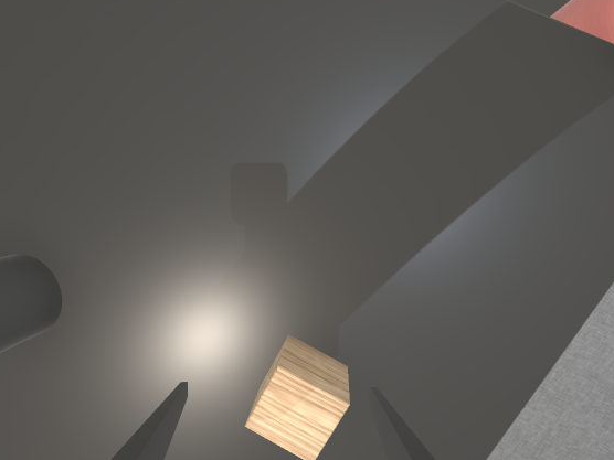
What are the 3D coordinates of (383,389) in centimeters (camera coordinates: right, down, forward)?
(6.0, 12.7, 27.8)

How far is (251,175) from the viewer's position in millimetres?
268

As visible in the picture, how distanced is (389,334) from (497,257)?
0.311 ft

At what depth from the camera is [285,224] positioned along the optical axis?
27.0 centimetres

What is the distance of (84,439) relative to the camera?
30.7 centimetres

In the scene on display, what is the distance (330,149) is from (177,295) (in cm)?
16.9

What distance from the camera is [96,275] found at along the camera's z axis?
28.8cm

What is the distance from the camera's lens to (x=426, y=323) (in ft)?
0.885

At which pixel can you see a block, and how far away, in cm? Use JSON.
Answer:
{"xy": [300, 399], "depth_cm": 22.8}

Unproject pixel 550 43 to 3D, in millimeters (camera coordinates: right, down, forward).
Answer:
(154, -118, 244)

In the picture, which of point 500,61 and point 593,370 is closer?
point 500,61

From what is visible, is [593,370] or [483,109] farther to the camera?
[593,370]

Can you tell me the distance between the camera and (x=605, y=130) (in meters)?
0.247

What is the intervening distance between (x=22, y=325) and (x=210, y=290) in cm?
14.6

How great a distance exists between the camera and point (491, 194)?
25.7 centimetres

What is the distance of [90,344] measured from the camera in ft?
0.969

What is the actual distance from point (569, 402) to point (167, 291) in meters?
1.134
